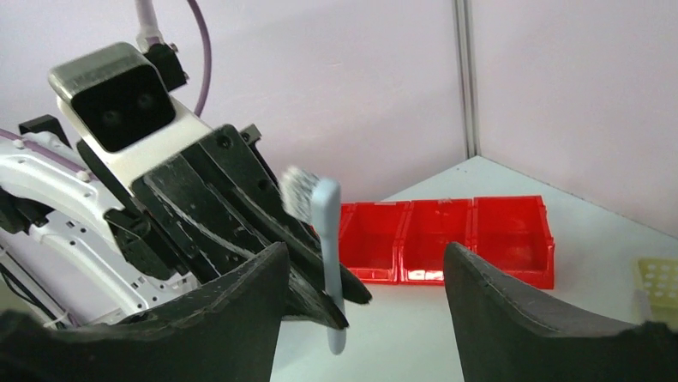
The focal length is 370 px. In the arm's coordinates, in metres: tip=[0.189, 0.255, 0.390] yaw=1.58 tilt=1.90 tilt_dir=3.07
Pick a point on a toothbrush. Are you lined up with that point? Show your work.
Toothbrush: at (309, 192)
Spot straight below the gripper: below the image
Error right in the image: about -0.004 m
Error up in the image: about -0.029 m (measured in the arm's xy plane; from this camera angle, the point appears above the landing spot)
Image right, in the arm's axes = (cos(yaw), sin(yaw)) = (cos(1.58), sin(1.58)) = (-0.009, 1.000)
Image up, in the arm's axes = (-sin(yaw), cos(yaw)) = (-1.000, -0.009)
Move = error right * image right + error up * image up = -0.004 * (-0.009, 1.000) + (-0.029) * (-1.000, -0.009) = (0.029, -0.004) m
New position = tip + move = (0.189, 0.255) + (0.029, -0.004) = (0.218, 0.251) m
Length of the move = sqrt(0.029^2 + (-0.004)^2) = 0.029 m
Lined up (within 0.02 m)? 0.029 >= 0.02, so no
